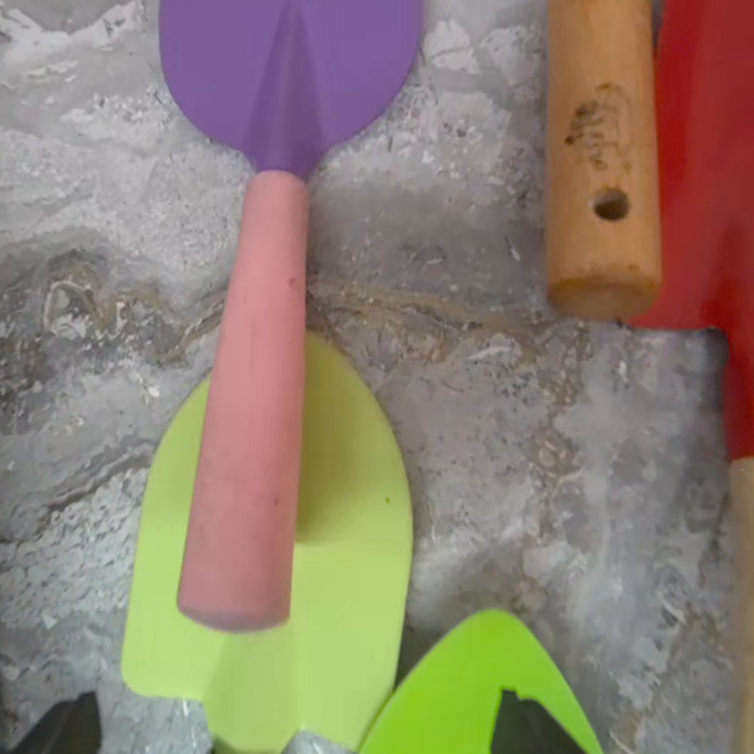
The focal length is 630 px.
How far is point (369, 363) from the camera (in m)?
0.170
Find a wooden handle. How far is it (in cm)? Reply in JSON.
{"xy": [603, 228], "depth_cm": 12.6}
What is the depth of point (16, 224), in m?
0.192
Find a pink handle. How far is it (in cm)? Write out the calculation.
Pixel: (247, 478)
Edge pixels: (231, 631), (265, 171)
Span in the image = √((265 - 231)² + (631 - 171)²) = 461 px
Actual span ≈ 10.3 cm
Distance = focal length · actual span / span in the image = 630 · 10.3 / 461 = 14.1 cm
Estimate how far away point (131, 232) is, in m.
0.185
